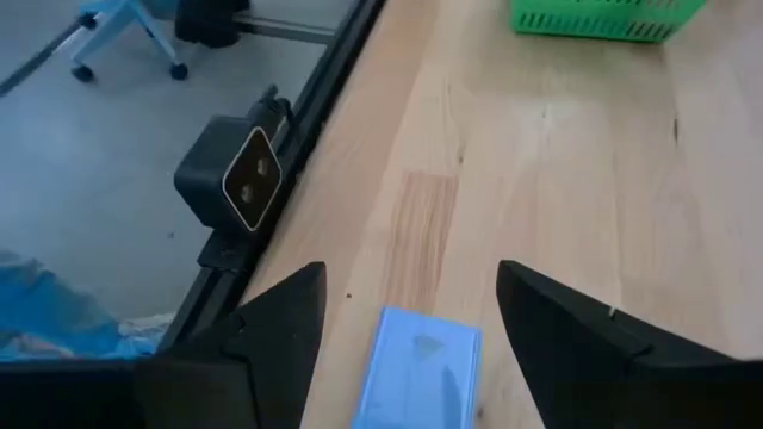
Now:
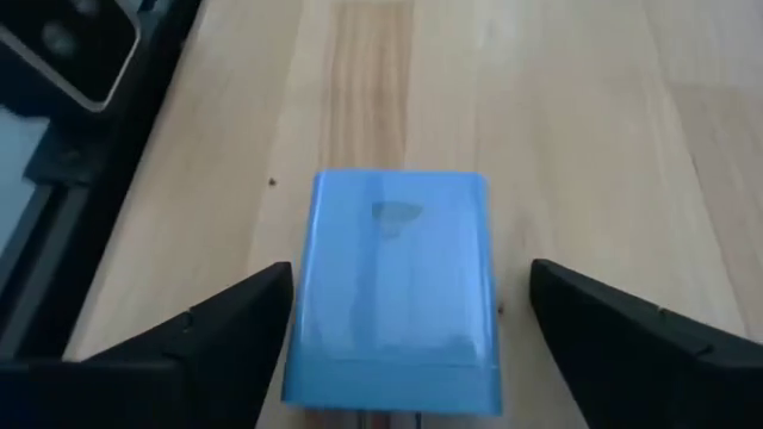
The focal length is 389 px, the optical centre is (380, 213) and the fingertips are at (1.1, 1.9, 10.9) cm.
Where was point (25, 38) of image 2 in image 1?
[229, 192]
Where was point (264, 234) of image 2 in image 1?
[339, 332]
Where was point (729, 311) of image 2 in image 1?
out of view
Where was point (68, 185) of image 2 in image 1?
[221, 270]
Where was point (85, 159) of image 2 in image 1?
[235, 257]
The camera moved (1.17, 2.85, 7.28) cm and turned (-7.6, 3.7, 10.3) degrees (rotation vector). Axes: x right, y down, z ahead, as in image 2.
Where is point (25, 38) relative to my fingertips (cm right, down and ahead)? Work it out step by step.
In image 1: (229, 192)
Lens distortion: small
With the camera's turn undone = (229, 192) rotated by (7.6, -3.7, -10.3) degrees = (191, 170)
Disparity in x = 191 − 25 = 166 px
Pixels from centre = 191 − 380 = -189 px
Depth = (focal length × move right − pixels from centre × move ahead) / disparity = (389 × 1.17 − (-189) × 7.28) / 166 = (455.13 − (-1375.92)) / 166 = 1831.05 / 166 = 11.0 cm
Right of the camera = (x − centre x) × depth / focal length = (25 − 380) × 11.0 / 389 = -10.0 cm
Down from the camera = (y − centre y) × depth / focal length = (38 − 213) × 11.0 / 389 = -4.9 cm
Offset = (right, down, depth) − fingertips = (-10.0, -4.9, 11.0) − (1.1, 1.9, 10.9) = (-11.1, -6.8, 0.1) cm
Would the fingertips close on that exact spot? no
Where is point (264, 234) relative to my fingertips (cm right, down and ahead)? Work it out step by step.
In image 1: (339, 332)
Lens distortion: small
With the camera's turn undone = (339, 332) rotated by (7.6, -3.7, -10.3) degrees = (332, 286)
Disparity in x = 332 − 264 = 68 px
Pixels from centre = 332 − 380 = -48 px
Depth = (focal length × move right − pixels from centre × move ahead) / disparity = (389 × 1.17 − (-48) × 7.28) / 68 = (455.13 − (-349.44)) / 68 = 804.57 / 68 = 11.8 cm
Right of the camera = (x − centre x) × depth / focal length = (264 − 380) × 11.8 / 389 = -3.5 cm
Down from the camera = (y − centre y) × depth / focal length = (234 − 213) × 11.8 / 389 = 0.6 cm
Offset = (right, down, depth) − fingertips = (-3.5, 0.6, 11.8) − (1.1, 1.9, 10.9) = (-4.6, -1.3, 0.9) cm
Would the fingertips close on that exact spot? maybe
